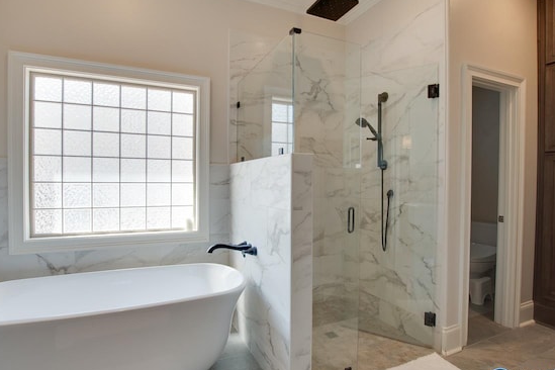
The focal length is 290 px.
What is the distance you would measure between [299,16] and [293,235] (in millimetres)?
2388

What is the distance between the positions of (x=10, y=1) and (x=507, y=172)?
4.08 m

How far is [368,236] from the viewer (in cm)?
273

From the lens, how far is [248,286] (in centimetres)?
228

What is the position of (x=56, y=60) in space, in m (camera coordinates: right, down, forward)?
(-1.64, -0.92, 2.10)

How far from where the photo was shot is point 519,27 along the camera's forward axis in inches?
104

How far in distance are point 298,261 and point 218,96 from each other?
1.71 metres

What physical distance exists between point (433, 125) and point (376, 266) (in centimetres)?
127

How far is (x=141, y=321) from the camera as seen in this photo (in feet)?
4.97

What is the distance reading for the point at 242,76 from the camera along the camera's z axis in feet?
8.99

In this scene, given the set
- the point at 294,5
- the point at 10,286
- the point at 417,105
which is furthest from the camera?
the point at 294,5

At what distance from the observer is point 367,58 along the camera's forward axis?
2.94 meters

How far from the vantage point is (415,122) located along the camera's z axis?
96.0 inches

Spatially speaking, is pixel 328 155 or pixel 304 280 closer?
pixel 304 280

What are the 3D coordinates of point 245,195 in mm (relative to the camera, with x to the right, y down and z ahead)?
(-262, 86, 2334)

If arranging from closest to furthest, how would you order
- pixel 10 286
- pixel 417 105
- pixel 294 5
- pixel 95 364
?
1. pixel 95 364
2. pixel 10 286
3. pixel 417 105
4. pixel 294 5

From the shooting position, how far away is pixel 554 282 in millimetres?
2677

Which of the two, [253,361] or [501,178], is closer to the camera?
[253,361]

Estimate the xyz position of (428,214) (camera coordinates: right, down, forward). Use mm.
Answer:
(1169, 235, 2367)

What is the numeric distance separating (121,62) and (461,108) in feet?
8.72

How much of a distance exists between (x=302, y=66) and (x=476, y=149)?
9.28ft

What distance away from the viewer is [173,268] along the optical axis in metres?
2.30

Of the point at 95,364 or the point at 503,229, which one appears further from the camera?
the point at 503,229
